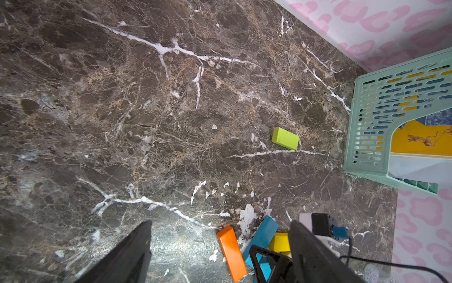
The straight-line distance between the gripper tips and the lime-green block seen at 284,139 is 278 mm.
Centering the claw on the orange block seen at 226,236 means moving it 10 mm right and 180 mm down.
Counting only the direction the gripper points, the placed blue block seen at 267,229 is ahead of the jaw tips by 146 mm.
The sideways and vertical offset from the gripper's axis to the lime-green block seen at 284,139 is 135 mm right and 57 mm down.
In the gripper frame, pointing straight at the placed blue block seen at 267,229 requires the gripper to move down.
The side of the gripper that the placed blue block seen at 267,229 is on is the right.
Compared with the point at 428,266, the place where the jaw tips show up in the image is higher.
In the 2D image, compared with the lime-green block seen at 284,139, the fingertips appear lower.
